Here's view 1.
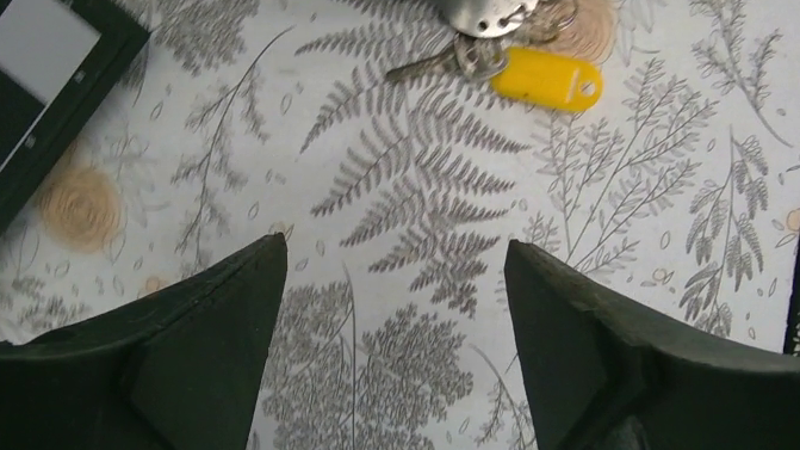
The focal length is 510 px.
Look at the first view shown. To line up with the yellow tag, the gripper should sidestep right.
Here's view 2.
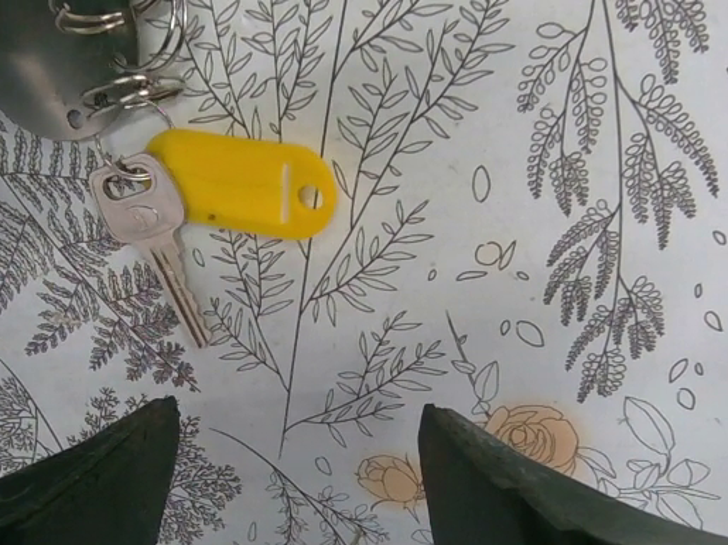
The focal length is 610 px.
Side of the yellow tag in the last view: left.
